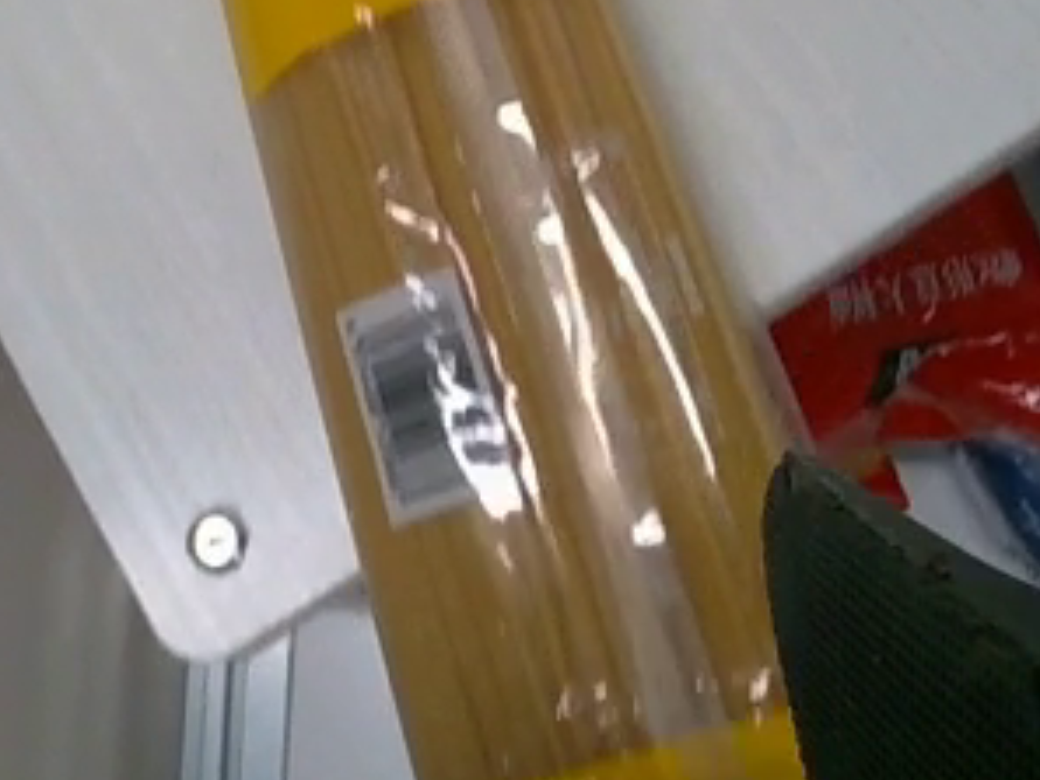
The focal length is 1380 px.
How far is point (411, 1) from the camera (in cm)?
24.1
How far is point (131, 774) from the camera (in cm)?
60.0
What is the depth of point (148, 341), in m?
0.274
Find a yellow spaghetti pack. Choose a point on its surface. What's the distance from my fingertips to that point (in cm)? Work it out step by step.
Where the fingertips would meet: pixel (353, 467), depth ~ 14.9 cm
Yellow spaghetti pack: pixel (555, 424), depth ~ 22.2 cm
Forward = object depth - fingertip depth = 22.2 - 14.9 = 7.3 cm
Right of the fingertips ~ 2.9 cm
Down from the fingertips ~ 0.1 cm
Straight-line distance = sqrt(forward**2 + right**2 + down**2) = sqrt(7.3**2 + 2.9**2 + 0.1**2) = 7.9 cm
